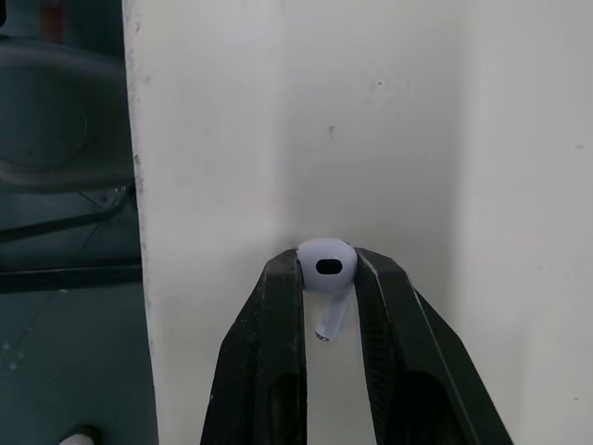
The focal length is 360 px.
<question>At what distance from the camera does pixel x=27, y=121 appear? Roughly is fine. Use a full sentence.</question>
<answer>The distance from the camera to pixel x=27, y=121 is 0.20 m.</answer>
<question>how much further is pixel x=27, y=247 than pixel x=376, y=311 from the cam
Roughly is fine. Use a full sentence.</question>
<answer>Seen from the camera, pixel x=27, y=247 lies further off than pixel x=376, y=311 by about 0.71 m.</answer>
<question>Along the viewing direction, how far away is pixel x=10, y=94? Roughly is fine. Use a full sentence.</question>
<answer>In camera coordinates, pixel x=10, y=94 has a depth of 0.19 m.</answer>
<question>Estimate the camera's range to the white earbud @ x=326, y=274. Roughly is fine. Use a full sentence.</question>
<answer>The depth at the white earbud @ x=326, y=274 is 0.10 m.</answer>
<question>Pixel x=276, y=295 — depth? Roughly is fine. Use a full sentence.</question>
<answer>In this image, the depth of pixel x=276, y=295 is roughly 0.07 m.</answer>
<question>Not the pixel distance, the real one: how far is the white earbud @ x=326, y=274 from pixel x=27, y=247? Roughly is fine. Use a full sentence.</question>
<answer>The estimated distance from pixel x=27, y=247 to the white earbud @ x=326, y=274 is 0.92 m.</answer>
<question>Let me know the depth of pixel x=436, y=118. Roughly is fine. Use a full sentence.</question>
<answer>Pixel x=436, y=118 appears at a camera distance of 0.10 m.</answer>
